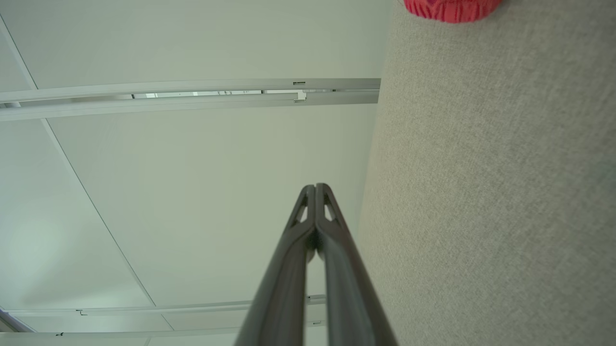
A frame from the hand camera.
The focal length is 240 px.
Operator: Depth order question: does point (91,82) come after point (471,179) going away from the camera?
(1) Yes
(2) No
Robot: (1)
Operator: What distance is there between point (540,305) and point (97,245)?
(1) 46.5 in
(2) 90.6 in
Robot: (1)
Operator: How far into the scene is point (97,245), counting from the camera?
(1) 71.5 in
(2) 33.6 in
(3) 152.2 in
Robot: (2)
